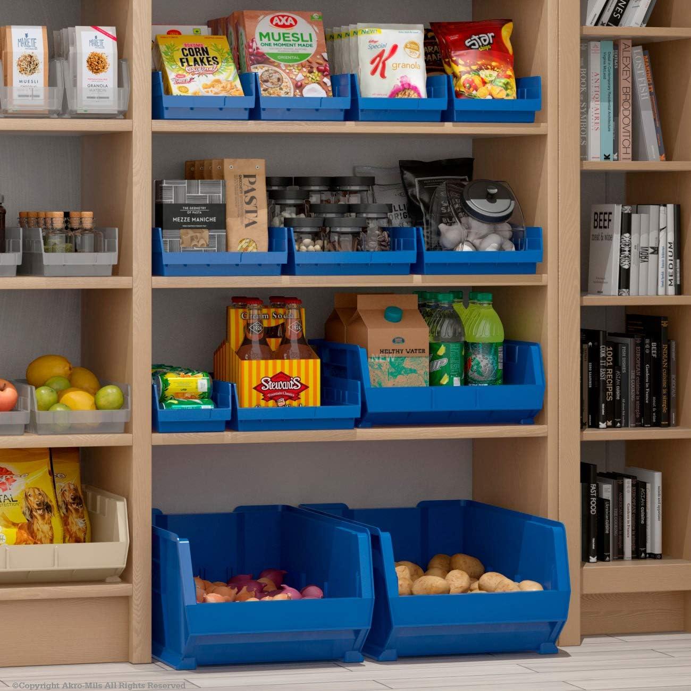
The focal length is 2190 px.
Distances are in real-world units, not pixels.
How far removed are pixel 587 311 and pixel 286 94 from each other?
1458 millimetres

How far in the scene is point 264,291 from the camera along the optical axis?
6594 millimetres

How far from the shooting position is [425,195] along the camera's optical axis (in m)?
6.49

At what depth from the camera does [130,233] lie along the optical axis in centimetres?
570

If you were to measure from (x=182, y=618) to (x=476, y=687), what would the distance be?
2.44 feet

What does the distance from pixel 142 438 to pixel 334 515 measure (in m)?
0.85

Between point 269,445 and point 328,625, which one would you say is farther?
point 269,445

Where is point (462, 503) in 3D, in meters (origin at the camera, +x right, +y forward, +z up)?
(0.36, 6.72, -0.49)

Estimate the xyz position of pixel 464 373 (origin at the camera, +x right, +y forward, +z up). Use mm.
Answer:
(340, 6241, -80)

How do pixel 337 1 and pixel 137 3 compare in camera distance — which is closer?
pixel 137 3

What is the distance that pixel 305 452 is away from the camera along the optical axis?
667 cm

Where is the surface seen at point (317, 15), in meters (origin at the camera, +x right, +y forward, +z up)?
(-0.08, 6.05, 0.91)

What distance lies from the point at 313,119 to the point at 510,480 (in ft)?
4.29

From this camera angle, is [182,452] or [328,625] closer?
[328,625]

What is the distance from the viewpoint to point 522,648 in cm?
585

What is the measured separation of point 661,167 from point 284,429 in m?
1.34

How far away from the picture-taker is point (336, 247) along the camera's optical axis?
5968 mm

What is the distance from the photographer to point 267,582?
240 inches

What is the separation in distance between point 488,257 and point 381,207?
0.33 metres

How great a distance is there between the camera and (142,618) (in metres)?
5.67

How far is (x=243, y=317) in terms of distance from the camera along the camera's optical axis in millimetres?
6041
